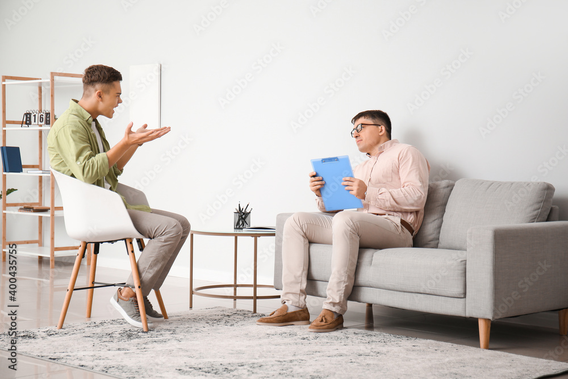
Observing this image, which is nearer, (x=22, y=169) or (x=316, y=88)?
(x=316, y=88)

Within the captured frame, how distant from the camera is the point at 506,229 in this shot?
2.67 meters

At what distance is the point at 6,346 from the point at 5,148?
3.60m

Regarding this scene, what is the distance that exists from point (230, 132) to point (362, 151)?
150 cm

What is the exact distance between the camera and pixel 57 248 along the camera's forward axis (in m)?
5.63

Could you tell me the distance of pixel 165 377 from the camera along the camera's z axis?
7.15ft

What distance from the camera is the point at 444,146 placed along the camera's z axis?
368cm

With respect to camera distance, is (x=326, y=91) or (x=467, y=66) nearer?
(x=467, y=66)

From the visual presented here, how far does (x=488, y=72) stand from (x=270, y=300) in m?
1.95

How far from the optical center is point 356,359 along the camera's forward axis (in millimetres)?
2461

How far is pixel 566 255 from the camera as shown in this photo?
296 centimetres

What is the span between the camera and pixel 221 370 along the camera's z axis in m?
2.27

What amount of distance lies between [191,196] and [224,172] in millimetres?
418

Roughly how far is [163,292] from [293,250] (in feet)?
4.65

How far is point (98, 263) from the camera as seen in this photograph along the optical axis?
5.85 metres

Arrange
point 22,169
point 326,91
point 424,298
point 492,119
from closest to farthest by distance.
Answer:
point 424,298 → point 492,119 → point 326,91 → point 22,169

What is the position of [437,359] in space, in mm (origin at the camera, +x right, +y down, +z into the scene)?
(597, 664, 2461)

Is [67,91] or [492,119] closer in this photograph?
[492,119]

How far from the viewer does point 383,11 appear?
3934 mm

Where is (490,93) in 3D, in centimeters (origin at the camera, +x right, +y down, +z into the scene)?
(114, -53, 349)

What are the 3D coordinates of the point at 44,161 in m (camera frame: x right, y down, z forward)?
(-2.43, -0.28, 6.39)

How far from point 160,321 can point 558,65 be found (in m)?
2.42

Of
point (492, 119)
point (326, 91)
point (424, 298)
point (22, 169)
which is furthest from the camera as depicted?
point (22, 169)
